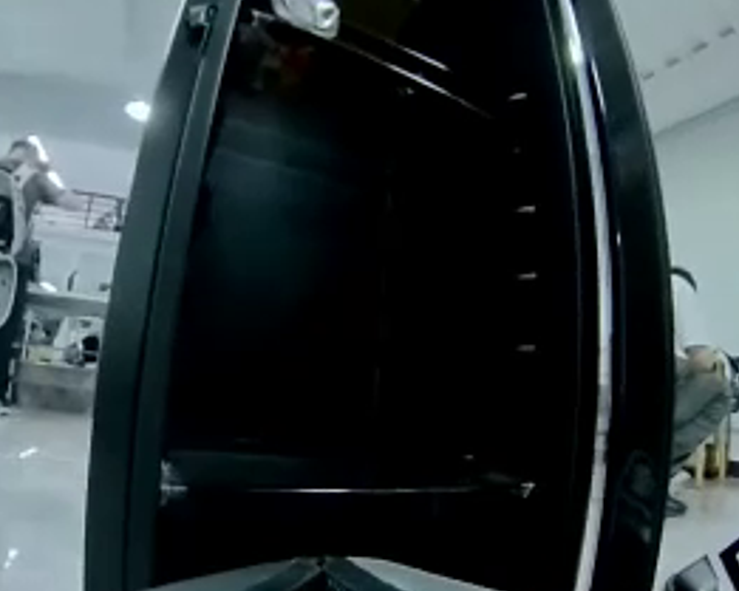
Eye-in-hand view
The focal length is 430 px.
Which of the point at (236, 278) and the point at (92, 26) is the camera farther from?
The point at (92, 26).
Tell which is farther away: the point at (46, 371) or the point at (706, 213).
The point at (706, 213).
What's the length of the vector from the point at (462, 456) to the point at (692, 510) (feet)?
~5.4 feet.
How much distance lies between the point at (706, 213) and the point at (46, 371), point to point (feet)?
~16.1 feet.
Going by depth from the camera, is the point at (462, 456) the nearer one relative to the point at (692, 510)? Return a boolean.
True
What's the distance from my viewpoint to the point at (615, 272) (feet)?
~1.2 feet.
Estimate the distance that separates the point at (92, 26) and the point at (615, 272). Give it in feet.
~11.4 feet.
